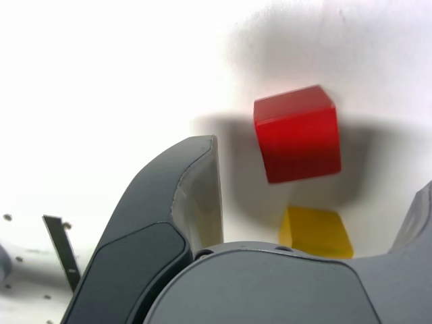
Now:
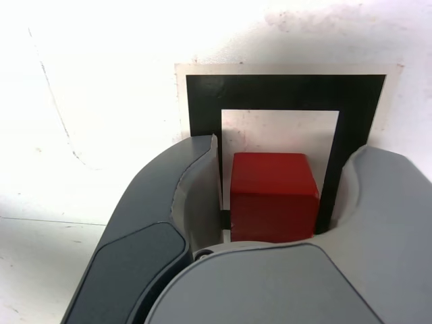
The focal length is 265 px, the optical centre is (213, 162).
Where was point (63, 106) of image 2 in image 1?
hidden
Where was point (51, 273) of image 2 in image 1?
out of view
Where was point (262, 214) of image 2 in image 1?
out of view
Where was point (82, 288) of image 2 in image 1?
on the gripper
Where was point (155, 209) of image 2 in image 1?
on the gripper
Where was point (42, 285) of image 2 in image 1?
out of view
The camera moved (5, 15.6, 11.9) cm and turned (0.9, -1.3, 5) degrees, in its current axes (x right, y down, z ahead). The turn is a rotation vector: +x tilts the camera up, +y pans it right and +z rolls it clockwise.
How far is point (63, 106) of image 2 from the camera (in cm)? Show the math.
Same point in image 1: hidden, so can't triangulate
Depth by eye: about 15.3 cm
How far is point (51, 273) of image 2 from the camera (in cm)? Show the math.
Same point in image 1: out of view, so can't triangulate
Depth by eye: about 24.1 cm
